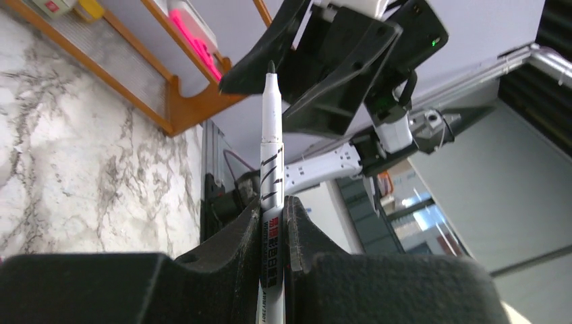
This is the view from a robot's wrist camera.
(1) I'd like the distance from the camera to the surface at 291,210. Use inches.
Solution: Depth: 4.6 inches.
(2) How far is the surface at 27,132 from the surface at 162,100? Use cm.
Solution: Somewhere around 31.8 centimetres.
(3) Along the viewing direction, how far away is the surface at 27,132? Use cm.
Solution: 32.8 centimetres.
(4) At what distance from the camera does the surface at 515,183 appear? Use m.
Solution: Its depth is about 2.538 metres.
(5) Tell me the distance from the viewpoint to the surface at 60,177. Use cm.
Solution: Approximately 34.0 centimetres.
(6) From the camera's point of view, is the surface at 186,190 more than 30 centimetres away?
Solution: yes
